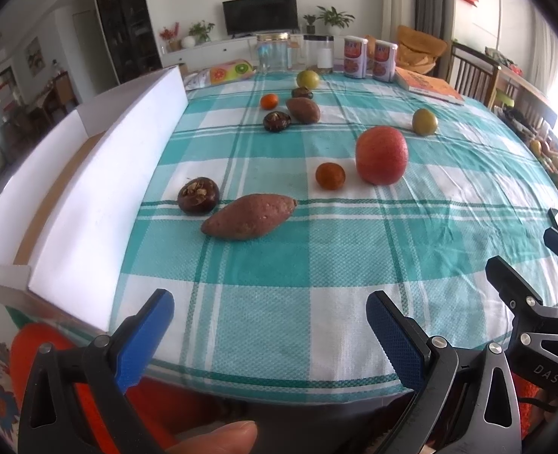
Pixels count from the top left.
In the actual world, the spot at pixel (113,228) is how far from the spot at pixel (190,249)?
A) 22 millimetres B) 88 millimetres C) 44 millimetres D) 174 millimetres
B) 88 millimetres
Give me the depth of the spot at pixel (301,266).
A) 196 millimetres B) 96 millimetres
A) 196 millimetres
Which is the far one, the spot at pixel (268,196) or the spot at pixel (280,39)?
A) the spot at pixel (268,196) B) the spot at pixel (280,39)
B) the spot at pixel (280,39)
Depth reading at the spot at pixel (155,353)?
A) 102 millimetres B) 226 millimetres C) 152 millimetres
C) 152 millimetres
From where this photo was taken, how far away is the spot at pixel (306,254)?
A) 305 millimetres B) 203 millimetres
B) 203 millimetres
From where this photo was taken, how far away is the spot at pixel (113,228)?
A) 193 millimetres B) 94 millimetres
A) 193 millimetres
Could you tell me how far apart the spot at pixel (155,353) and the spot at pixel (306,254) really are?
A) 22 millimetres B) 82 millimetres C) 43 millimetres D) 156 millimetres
D) 156 millimetres
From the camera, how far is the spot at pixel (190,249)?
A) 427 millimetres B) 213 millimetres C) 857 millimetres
B) 213 millimetres
